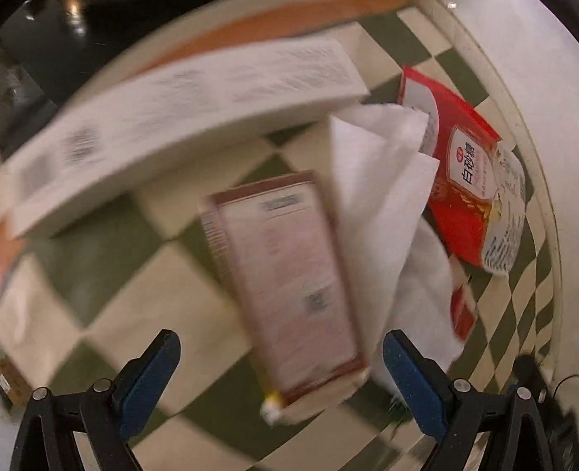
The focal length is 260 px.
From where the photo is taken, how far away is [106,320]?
0.338 ft

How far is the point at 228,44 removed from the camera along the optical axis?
127mm

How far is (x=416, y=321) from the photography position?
0.467 feet

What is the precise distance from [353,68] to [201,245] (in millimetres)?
127

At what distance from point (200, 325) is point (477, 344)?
10.25 inches

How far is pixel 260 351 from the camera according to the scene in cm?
11.0

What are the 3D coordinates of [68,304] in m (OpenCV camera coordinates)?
(-0.122, 0.035, 0.096)

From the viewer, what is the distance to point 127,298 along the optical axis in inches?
4.24

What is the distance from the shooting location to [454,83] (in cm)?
19.5

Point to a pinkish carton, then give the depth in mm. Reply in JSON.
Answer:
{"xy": [287, 283], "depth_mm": 114}

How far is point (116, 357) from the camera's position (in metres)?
0.10

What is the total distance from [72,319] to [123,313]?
0.04 metres

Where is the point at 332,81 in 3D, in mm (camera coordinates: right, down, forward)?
(22, -79, 111)

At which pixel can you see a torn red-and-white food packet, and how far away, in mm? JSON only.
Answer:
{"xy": [469, 183], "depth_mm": 166}

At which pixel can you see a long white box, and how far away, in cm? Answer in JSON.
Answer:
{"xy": [179, 121], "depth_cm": 9.0}

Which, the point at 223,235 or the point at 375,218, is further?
the point at 375,218

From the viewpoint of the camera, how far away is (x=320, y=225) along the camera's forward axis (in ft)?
0.39

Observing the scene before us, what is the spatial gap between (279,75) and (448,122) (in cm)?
15.5

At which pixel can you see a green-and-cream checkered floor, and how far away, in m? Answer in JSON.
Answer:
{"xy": [141, 291], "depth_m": 0.110}
